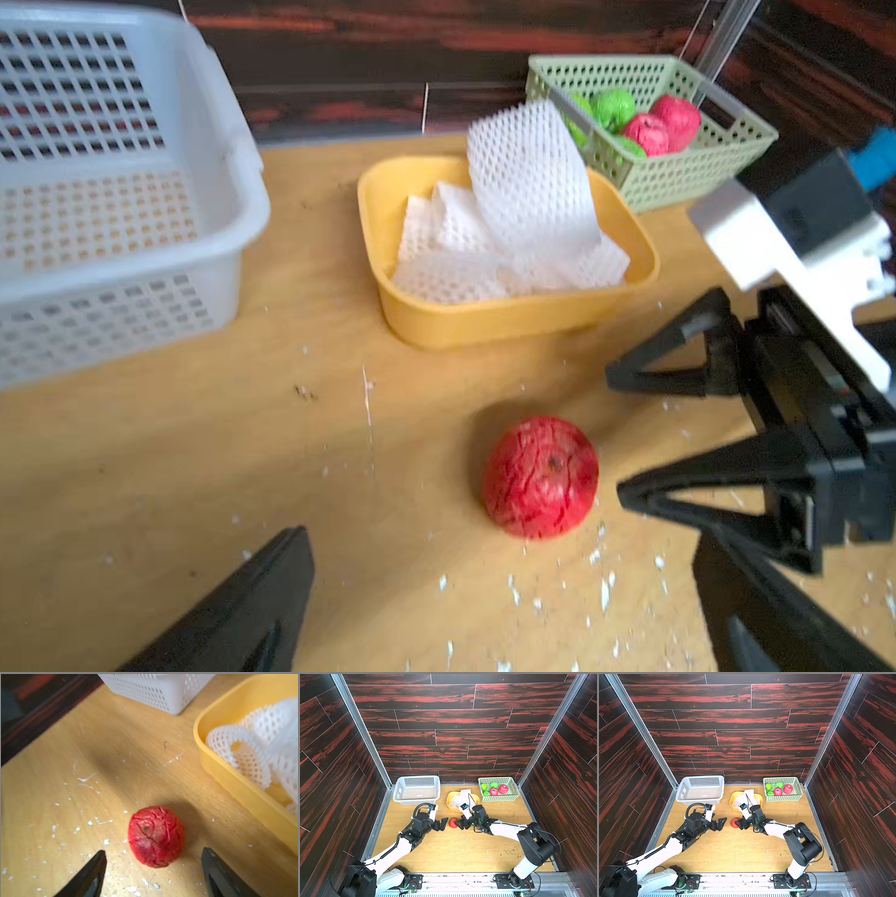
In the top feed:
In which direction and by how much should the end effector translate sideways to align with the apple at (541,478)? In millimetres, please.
25 millimetres to the right, roughly.

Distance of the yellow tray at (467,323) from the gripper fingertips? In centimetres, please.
I'd put it at 21.1 centimetres.

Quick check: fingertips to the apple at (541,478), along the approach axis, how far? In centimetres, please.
10.2 centimetres ahead.

